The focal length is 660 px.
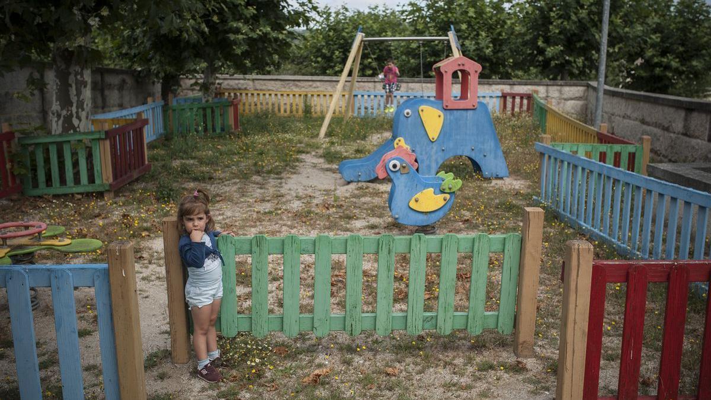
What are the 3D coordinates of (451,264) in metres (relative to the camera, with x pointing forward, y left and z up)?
(4.31, -0.63, -0.42)

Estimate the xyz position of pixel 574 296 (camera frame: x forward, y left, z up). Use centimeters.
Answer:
(350, -117, -51)

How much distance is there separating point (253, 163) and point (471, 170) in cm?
385

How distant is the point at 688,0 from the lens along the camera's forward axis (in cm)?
1931

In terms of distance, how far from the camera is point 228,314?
434cm

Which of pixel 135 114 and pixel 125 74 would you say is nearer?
pixel 135 114

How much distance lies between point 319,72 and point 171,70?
1126cm

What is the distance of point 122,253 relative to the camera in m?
3.36

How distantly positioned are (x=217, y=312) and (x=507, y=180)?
7.22m

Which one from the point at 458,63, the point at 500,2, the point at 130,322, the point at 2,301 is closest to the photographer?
the point at 130,322

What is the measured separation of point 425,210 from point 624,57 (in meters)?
16.2

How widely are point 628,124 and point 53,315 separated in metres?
11.3

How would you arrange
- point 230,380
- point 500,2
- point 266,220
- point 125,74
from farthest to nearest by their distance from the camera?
point 500,2 > point 125,74 > point 266,220 > point 230,380

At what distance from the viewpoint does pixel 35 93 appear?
12.0 m

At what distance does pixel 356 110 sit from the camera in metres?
18.8

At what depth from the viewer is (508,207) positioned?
8.57 metres

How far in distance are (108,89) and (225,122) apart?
271 cm

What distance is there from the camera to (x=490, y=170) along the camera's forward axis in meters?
10.5

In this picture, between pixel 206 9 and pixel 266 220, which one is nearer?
pixel 266 220

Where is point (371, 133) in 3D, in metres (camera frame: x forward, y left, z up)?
(15.73, -0.38, 1.61)

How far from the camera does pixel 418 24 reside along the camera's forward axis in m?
23.6

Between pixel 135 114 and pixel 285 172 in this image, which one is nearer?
pixel 285 172

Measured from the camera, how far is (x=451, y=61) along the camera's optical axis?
10172 millimetres
